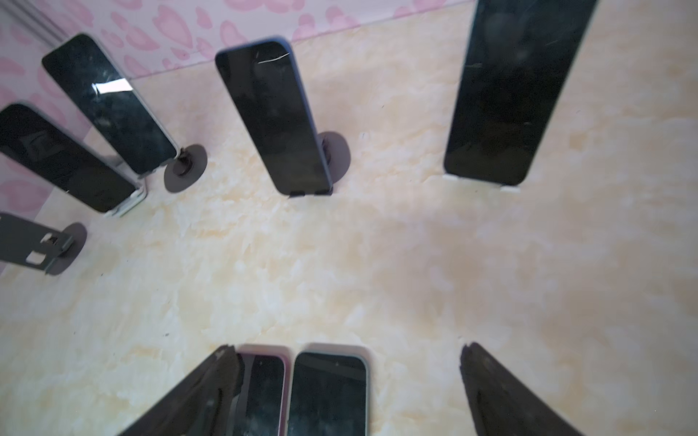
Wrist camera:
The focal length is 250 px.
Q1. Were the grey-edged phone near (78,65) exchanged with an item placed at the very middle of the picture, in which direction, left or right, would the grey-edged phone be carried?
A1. Right

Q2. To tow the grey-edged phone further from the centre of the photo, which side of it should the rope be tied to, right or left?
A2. Left

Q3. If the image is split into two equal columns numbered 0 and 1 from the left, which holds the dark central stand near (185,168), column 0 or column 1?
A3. Column 0

